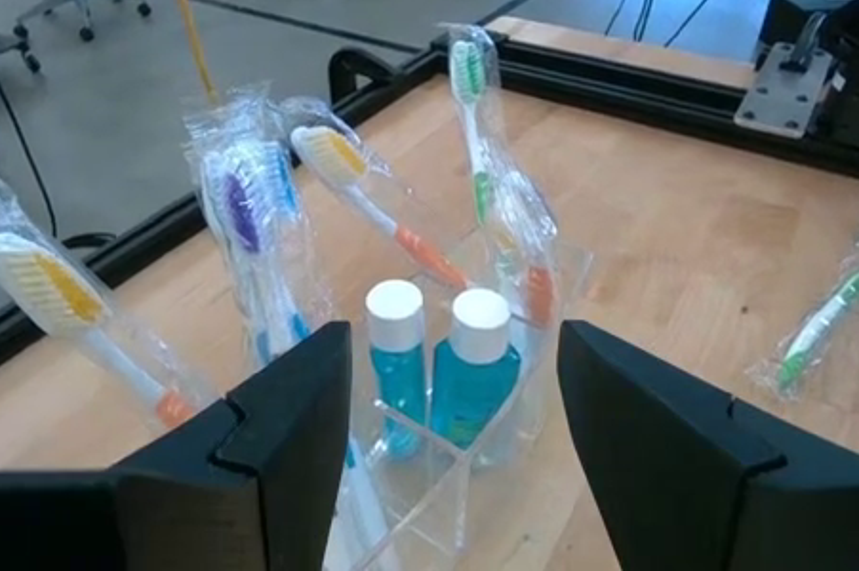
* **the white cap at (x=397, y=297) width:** 2.2 centimetres
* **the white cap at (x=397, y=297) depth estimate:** 24.1 centimetres
